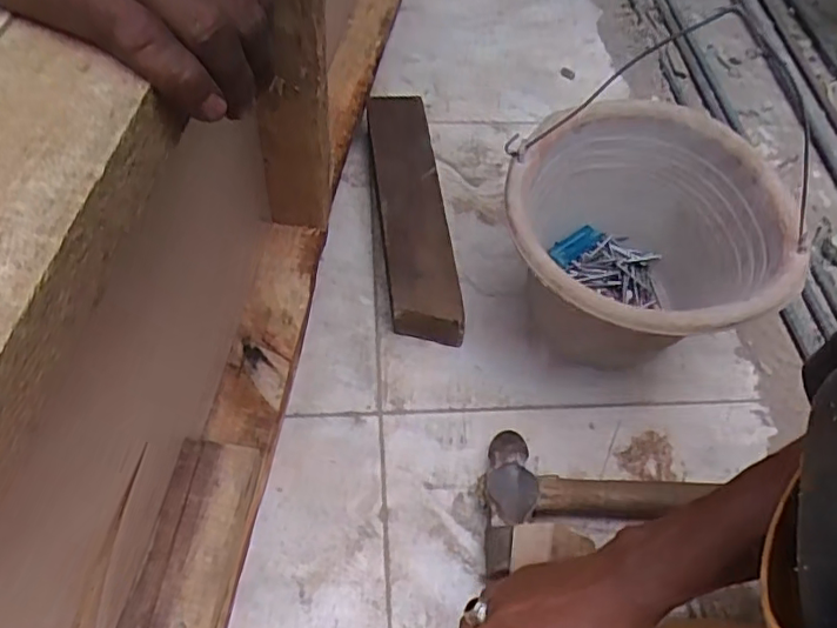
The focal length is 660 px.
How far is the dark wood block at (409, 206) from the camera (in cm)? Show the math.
Edge pixels: (398, 96), (431, 341)
True size ≈ 26.6 cm
Size in pixels = sqrt((431 - 398)^2 + (341 - 96)^2) = 247 px
Depth = focal length * true size / size in pixels = 660 * 26.6 / 247 = 71.1 cm
